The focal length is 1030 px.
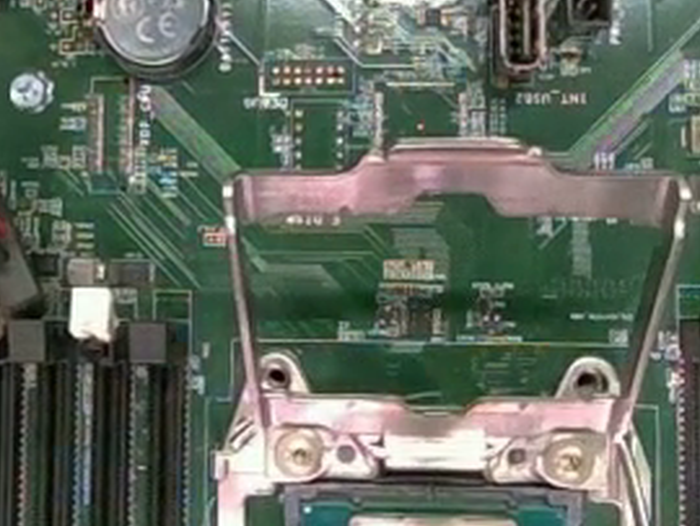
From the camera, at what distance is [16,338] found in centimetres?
17.6

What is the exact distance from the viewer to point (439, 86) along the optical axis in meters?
0.18

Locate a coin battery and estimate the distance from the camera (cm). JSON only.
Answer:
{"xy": [154, 14], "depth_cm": 17.8}

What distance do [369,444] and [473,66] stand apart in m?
0.07

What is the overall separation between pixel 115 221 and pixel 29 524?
5.6 centimetres

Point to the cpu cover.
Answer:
[452, 177]

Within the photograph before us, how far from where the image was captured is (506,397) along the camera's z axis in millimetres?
185

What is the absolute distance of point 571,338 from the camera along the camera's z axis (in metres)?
0.19

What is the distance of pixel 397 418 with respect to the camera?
0.18 m

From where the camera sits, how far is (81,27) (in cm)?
18.0

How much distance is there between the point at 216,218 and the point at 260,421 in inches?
1.43

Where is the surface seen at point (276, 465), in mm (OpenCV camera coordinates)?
(-13, 35, 180)

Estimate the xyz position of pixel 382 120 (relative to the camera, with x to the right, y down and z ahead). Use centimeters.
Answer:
(0.6, -2.6, 18.5)

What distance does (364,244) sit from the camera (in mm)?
185

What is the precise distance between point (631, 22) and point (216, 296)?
0.09 meters

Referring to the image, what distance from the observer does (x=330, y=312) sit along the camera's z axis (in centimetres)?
18.6
